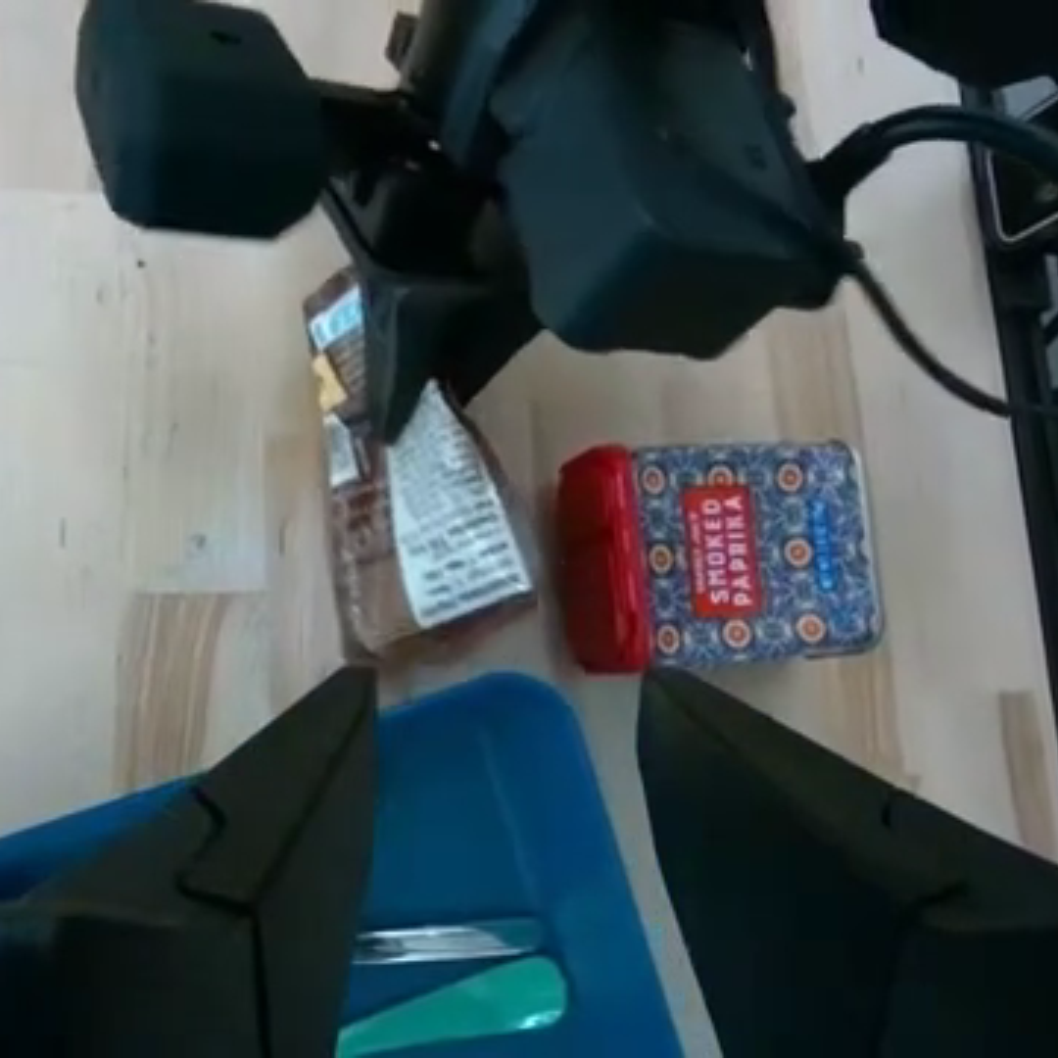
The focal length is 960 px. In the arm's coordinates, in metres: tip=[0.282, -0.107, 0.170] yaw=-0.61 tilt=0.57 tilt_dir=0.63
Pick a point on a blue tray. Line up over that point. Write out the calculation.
Blue tray: pixel (495, 841)
Going straight down, the gripper lands at: (343, 711)
Gap right in the image ≈ 0.046 m
Gap up in the image ≈ -0.038 m
Image right, in the arm's axes = (cos(yaw), sin(yaw)) = (cos(-0.61), sin(-0.61)) = (0.820, -0.573)
Image up, in the arm's axes = (-sin(yaw), cos(yaw)) = (0.573, 0.820)
Move = gap right × image right + gap up × image up = 0.046 × (0.820, -0.573) + (-0.038) × (0.573, 0.820) = (0.016, -0.058) m
Goal = tip + move = (0.282, -0.107) + (0.016, -0.058) = (0.298, -0.165) m
Length of the move = √(0.016² + (-0.058)²) = 0.060 m
Lined up to begin with (within 0.02 m)? 0.060 ≥ 0.02, so no
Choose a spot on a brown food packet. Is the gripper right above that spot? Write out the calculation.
Brown food packet: pixel (430, 527)
Going straight down, the gripper lands at: (343, 711)
Gap right in the image ≈ 0.019 m
Gap up in the image ≈ 0.050 m
Image right, in the arm's axes = (cos(yaw), sin(yaw)) = (cos(-0.61), sin(-0.61)) = (0.820, -0.573)
Image up, in the arm's axes = (-sin(yaw), cos(yaw)) = (0.573, 0.820)
Move = gap right × image right + gap up × image up = 0.019 × (0.820, -0.573) + 0.050 × (0.573, 0.820) = (0.044, 0.030) m
Goal = tip + move = (0.282, -0.107) + (0.044, 0.030) = (0.326, -0.077) m
Length of the move = √(0.044² + 0.030²) = 0.053 m
Lined up (within 0.02 m)? 0.053 ≥ 0.02, so no
